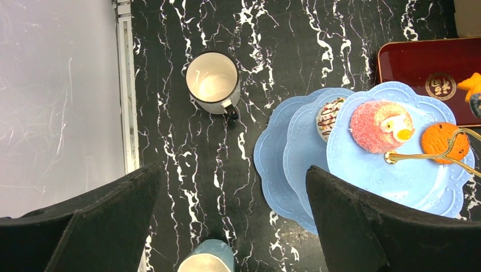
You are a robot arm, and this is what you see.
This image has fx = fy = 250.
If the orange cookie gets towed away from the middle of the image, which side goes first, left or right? Right.
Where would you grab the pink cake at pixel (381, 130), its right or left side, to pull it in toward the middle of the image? Left.
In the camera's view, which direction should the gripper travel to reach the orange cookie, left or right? Right.
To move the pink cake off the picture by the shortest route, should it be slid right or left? Right.
